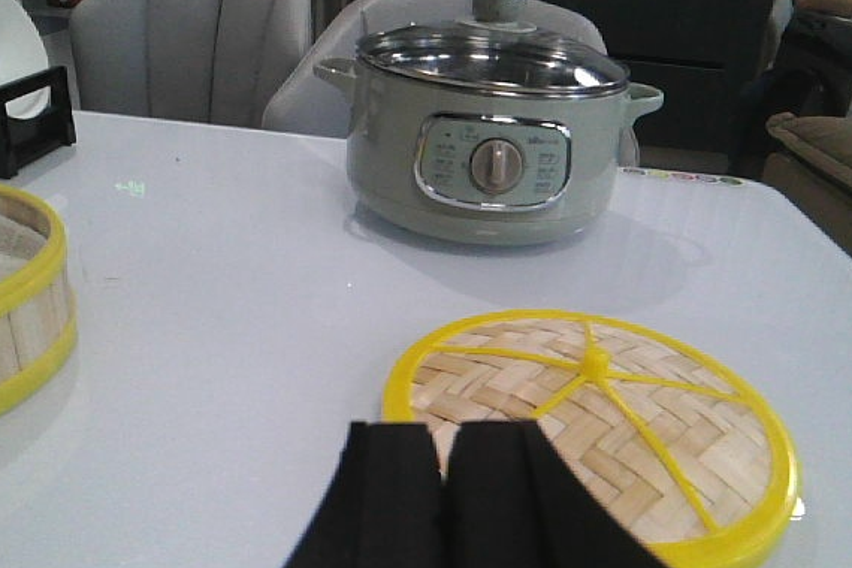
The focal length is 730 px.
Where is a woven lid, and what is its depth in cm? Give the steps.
Location: (665, 435)
Edges: (422, 340), (791, 510)
Apparent span = sqrt((791 - 422)^2 + (510 - 340)^2) = 406 px
Physical span: about 21.3 cm
Distance from the camera = focal length * physical span / apparent span = 730 * 21.3 / 406 = 38.3 cm
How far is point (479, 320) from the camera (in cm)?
47.6
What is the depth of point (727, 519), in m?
0.336
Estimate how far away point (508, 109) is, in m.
0.547
